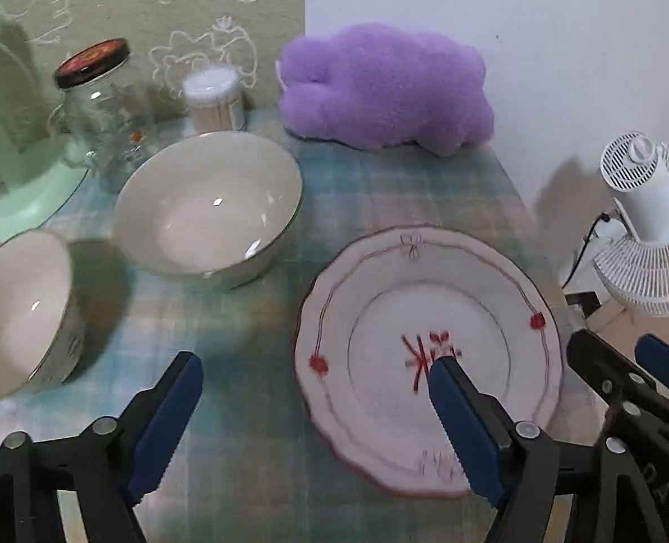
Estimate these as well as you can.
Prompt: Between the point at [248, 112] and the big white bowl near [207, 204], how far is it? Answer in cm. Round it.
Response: Just about 18 cm.

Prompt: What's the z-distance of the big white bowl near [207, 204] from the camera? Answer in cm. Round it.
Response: Maybe 24 cm.

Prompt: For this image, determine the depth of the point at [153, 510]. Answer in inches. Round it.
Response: Depth: 6 in.

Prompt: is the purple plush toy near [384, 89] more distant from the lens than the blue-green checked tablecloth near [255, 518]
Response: yes

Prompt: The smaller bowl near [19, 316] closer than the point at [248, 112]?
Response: yes

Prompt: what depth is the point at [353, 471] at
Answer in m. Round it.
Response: The point at [353, 471] sits about 0.18 m away.

